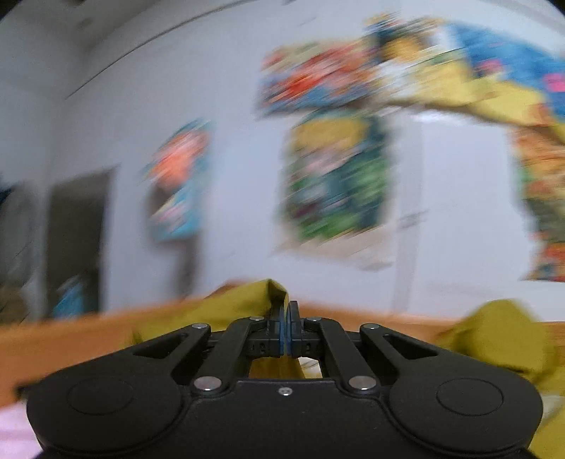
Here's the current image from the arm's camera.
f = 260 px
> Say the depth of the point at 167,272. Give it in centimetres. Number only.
77.2
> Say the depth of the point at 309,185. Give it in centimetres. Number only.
62.4
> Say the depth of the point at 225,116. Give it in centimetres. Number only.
72.5
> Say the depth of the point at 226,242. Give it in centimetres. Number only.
69.7
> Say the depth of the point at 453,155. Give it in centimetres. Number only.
50.7
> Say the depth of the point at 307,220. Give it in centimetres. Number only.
62.2
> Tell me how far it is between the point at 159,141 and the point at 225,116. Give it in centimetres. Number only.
28.5
